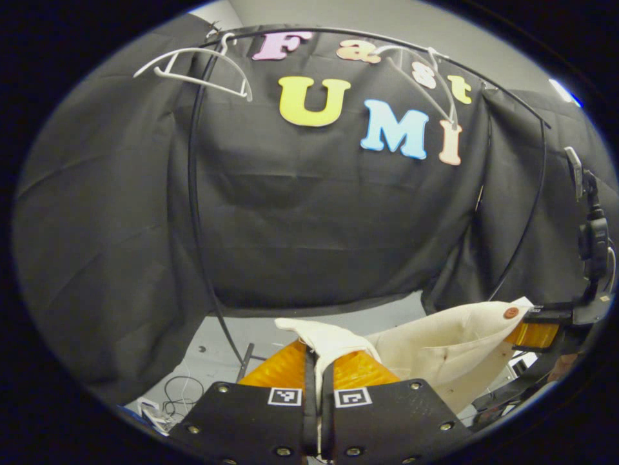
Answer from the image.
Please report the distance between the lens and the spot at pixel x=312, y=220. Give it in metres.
I'd estimate 0.943 m.
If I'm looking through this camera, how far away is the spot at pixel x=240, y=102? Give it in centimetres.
I'd estimate 71.1 cm.
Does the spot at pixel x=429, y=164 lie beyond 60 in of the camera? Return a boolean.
false
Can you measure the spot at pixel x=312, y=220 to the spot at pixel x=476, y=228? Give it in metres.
Straight line: 1.072 m.
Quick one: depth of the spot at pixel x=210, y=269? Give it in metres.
It's about 0.965 m away.
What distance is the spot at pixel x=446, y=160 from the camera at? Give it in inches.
The spot at pixel x=446, y=160 sits about 35.6 in away.
